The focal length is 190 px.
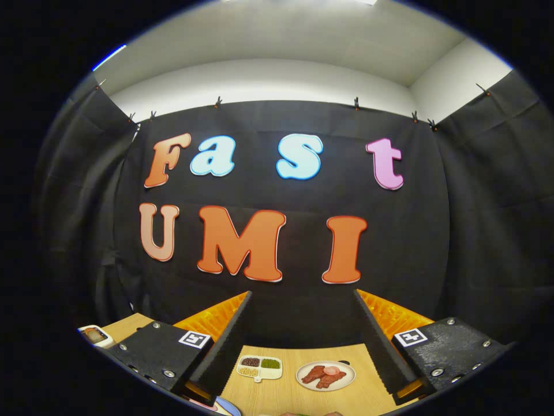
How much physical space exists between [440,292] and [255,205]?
105.6 centimetres

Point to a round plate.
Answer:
[325, 375]

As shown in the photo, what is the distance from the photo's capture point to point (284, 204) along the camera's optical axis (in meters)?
0.75

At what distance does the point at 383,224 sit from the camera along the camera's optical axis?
714 millimetres

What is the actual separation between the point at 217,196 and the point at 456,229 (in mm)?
1233

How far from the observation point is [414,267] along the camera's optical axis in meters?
0.66

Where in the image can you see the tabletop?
[299, 398]

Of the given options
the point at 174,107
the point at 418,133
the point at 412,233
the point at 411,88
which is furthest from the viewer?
the point at 411,88

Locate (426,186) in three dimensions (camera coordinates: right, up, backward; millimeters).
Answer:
(785, 142, -776)

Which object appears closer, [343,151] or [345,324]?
[345,324]

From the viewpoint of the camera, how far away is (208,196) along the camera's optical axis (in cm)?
79.4

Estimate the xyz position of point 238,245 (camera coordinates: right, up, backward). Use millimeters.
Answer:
(-153, -164, -708)

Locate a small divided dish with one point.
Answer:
(259, 367)

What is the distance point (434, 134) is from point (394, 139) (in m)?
0.50

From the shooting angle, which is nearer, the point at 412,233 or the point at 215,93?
the point at 412,233

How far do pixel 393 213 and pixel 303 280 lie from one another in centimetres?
51.7

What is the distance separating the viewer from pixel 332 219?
0.72 m

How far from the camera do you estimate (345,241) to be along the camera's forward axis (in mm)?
692

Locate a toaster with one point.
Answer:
(96, 335)

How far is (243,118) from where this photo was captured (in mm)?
927

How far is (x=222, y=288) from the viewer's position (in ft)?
2.22
